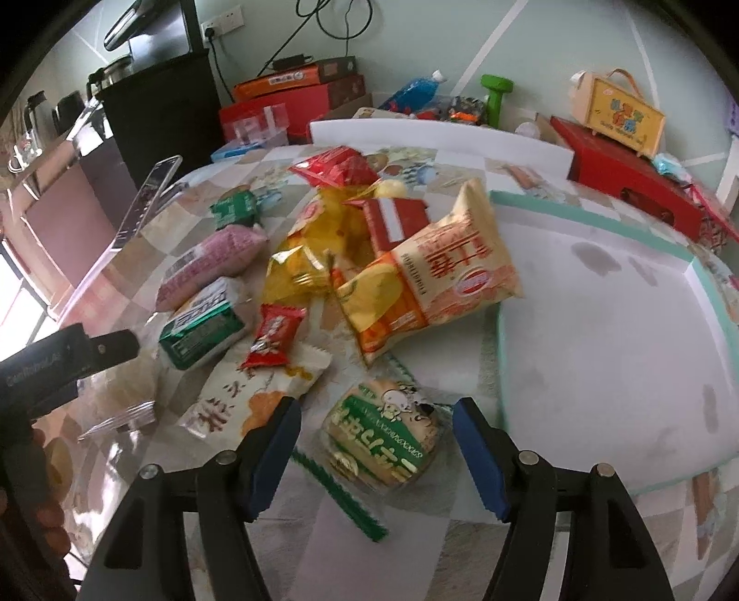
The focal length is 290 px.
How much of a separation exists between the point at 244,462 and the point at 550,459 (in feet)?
0.46

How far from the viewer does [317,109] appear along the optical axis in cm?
43.6

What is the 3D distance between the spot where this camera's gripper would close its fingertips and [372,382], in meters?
0.01

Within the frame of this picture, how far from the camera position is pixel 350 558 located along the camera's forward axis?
0.10 m

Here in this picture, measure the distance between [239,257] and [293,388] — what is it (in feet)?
0.37

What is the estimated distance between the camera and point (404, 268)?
12.3cm

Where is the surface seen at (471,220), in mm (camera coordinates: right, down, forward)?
(45, -49, 120)

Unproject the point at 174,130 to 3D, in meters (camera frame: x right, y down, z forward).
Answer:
(-0.440, -0.431, 0.397)

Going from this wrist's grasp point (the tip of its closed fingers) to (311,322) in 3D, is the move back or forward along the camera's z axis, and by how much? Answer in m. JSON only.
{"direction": "forward", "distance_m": 0.052}

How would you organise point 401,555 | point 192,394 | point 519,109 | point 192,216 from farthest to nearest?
point 519,109, point 192,216, point 192,394, point 401,555

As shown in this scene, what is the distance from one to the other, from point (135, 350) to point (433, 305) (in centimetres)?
17.7

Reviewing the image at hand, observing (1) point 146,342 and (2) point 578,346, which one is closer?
(2) point 578,346

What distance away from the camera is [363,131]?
1.171 feet

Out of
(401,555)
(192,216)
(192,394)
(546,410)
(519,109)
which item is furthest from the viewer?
(519,109)

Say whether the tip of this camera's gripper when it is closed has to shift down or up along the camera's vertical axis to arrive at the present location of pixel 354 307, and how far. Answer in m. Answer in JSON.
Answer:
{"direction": "up", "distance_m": 0.045}

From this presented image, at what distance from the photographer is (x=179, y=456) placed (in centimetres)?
13.0

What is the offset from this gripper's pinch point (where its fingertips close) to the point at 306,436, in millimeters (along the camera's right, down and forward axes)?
(-37, 21, 9)

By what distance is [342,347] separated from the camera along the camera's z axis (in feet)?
0.55

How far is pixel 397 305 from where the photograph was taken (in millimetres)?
130

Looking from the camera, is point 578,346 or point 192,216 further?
point 192,216

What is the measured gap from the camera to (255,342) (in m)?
0.14

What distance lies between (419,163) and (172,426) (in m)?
0.35

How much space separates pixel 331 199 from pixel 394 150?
19.8 cm

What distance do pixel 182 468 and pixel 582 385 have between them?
0.24 metres

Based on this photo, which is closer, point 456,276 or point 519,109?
point 456,276

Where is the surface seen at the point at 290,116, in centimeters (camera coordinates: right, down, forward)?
(-17.5, -43.8, 45.8)

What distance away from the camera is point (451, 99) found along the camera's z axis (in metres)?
0.48
